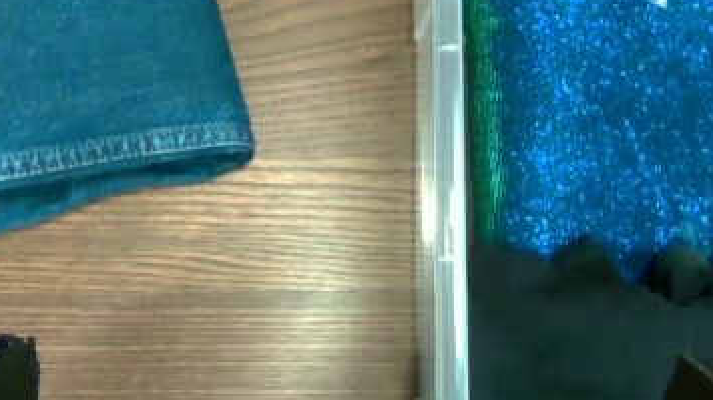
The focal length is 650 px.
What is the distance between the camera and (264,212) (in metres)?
0.365

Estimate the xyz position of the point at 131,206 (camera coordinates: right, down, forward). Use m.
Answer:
(-0.123, 0.003, 0.356)

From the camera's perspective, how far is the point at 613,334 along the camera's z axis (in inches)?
12.62

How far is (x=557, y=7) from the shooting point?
13.86 inches

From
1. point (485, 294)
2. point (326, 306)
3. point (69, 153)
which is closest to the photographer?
point (69, 153)

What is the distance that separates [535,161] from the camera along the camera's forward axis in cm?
34.2

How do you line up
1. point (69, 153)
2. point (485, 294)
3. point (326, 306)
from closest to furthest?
point (69, 153)
point (485, 294)
point (326, 306)

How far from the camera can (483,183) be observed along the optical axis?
345 millimetres

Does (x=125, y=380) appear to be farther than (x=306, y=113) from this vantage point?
No

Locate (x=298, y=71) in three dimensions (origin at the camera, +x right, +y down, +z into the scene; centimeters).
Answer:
(-3.5, -7.6, 38.1)

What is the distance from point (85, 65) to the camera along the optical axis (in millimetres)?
311

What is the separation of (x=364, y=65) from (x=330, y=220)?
96mm

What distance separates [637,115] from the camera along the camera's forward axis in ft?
1.145

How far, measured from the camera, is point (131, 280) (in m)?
0.349

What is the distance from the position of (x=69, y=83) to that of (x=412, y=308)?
21.3 cm

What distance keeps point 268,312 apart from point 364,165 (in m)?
0.097

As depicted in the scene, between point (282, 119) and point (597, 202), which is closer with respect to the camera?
point (597, 202)

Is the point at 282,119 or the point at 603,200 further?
the point at 282,119

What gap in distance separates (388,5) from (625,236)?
191 millimetres

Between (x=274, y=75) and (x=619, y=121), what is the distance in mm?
194

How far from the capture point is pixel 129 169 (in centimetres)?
34.0

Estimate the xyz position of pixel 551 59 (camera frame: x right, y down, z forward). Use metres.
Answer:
(0.106, -0.077, 0.352)

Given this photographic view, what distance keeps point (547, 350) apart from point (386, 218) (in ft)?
0.359
